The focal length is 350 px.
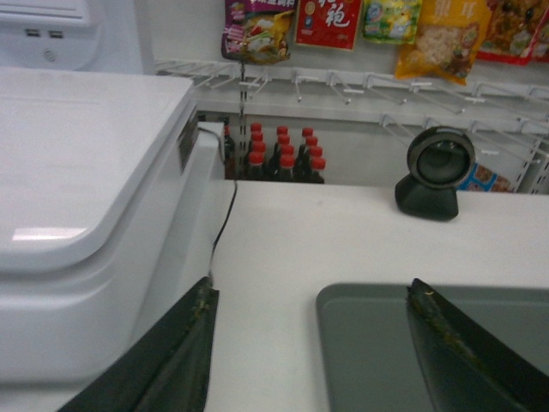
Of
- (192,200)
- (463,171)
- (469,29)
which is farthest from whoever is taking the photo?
(469,29)

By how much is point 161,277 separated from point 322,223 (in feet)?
1.04

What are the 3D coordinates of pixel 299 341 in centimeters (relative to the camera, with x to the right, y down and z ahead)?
(1.8, 12.6, 33.5)

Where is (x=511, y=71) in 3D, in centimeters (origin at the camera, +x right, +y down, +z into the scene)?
(63.6, -38.9, 94.4)

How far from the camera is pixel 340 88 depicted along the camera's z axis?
0.97 m

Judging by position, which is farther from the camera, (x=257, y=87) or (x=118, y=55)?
(x=257, y=87)

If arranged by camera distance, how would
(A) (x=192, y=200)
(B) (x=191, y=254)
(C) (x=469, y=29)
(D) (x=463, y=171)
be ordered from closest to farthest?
(B) (x=191, y=254) < (A) (x=192, y=200) < (D) (x=463, y=171) < (C) (x=469, y=29)

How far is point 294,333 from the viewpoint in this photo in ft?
1.12

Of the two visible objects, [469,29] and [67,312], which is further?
[469,29]

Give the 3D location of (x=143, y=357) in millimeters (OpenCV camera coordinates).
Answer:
(-27, 29, 67)

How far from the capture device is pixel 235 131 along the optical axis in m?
1.03

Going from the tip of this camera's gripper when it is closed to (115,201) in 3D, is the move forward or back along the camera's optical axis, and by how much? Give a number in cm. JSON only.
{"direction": "forward", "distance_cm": 6.0}

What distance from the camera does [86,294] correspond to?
14.1cm

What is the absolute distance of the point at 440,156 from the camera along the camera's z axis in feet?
1.70

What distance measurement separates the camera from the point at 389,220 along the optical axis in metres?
0.54

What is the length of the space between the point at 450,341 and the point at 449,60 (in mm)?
986

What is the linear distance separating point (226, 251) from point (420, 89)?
80.6cm

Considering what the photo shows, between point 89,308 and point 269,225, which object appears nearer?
point 89,308

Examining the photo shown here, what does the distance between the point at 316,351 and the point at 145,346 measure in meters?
0.28

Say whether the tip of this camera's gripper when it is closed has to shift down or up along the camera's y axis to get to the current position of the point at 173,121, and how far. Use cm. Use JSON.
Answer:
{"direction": "up", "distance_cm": 9.5}

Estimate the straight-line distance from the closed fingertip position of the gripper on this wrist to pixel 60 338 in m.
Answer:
0.11

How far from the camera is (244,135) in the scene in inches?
40.49

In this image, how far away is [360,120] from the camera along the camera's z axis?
1012 millimetres

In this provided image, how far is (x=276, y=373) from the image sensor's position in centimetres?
30.4

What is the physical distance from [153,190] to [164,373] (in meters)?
0.17

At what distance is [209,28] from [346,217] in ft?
2.15

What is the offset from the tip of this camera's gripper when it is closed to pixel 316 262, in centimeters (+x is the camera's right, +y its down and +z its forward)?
(3.6, 4.1, 33.9)
